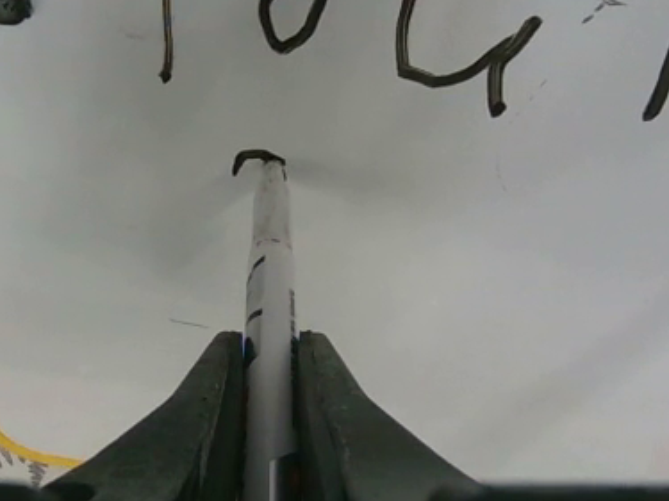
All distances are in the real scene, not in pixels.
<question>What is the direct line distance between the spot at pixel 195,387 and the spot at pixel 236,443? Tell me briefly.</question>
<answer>Approximately 0.5 in.</answer>
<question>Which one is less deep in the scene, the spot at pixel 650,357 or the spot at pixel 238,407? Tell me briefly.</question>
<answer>The spot at pixel 238,407, it seems.</answer>
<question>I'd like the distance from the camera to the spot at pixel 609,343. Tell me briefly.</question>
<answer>It's about 9.1 in away.</answer>
